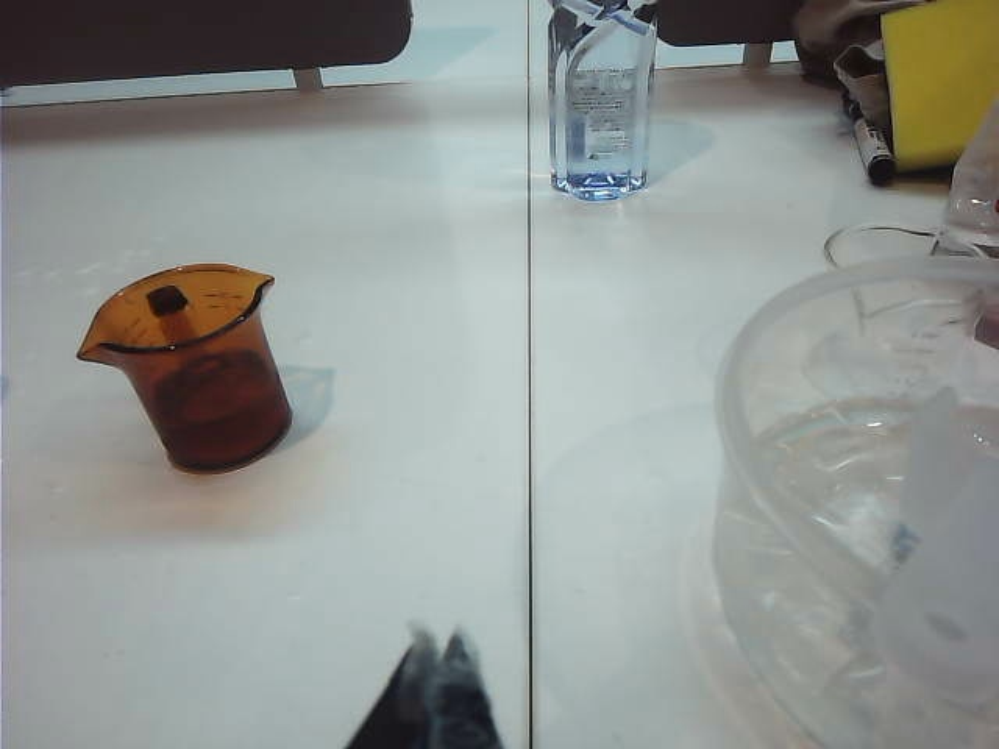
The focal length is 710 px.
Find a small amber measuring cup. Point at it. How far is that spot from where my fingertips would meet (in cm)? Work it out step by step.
Where the fingertips would meet: pixel (442, 648), depth ≈ 9.6 cm
Small amber measuring cup: pixel (227, 417), depth ≈ 26.9 cm
Forward = object depth - fingertip depth = 26.9 - 9.6 = 17.3 cm
Right of the fingertips ≈ -9.7 cm
Down from the fingertips ≈ -2.0 cm
Distance = sqrt(forward^2 + right^2 + down^2) = sqrt(17.3^2 + (-9.7)^2 + (-2.0)^2) = 19.9 cm
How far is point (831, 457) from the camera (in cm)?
25.6
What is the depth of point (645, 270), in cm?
37.6
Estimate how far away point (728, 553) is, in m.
0.233
